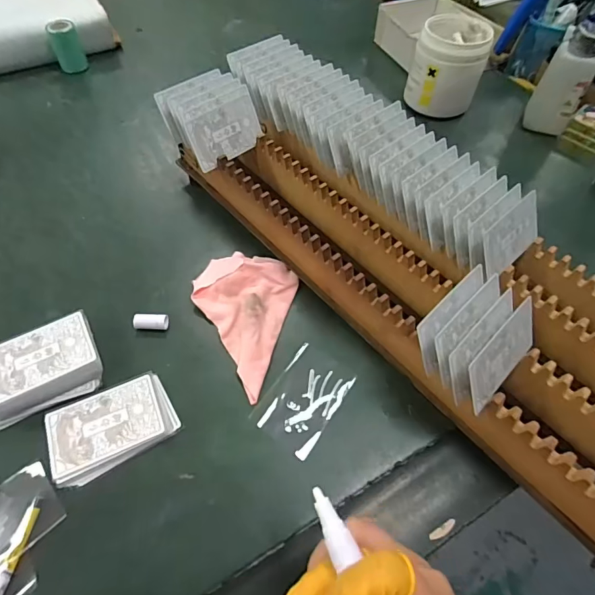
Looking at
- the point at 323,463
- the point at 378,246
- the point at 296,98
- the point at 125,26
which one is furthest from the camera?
the point at 125,26

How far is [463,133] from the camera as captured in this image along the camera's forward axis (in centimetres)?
59.2

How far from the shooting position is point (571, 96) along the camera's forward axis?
52.3cm

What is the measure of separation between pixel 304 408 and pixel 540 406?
19.4 cm

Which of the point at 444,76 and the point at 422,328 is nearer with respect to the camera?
the point at 422,328

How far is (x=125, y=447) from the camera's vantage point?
0.331 metres

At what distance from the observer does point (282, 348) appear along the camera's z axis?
39.0 centimetres

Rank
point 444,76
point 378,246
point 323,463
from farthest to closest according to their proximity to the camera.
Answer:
1. point 444,76
2. point 378,246
3. point 323,463

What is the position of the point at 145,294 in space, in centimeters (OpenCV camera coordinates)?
(-15.1, -0.4, 41.1)

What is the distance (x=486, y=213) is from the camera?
0.365m

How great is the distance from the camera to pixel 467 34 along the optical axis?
0.556 meters

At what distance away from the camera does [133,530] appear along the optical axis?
12.04 inches

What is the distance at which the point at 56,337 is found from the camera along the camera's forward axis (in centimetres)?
35.6

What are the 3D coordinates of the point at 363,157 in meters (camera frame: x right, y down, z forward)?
(0.064, -0.136, 0.400)

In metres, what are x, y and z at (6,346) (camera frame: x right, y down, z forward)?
(-0.245, 0.041, 0.348)

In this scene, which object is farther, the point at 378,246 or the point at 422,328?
the point at 378,246

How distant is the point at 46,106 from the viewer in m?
0.586

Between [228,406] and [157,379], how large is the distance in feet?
0.222

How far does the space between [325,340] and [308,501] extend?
0.137 meters

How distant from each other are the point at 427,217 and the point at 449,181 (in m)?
0.043

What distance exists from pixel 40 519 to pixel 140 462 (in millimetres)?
74

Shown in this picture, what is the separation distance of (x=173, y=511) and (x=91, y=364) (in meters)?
0.136

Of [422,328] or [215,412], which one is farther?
[215,412]
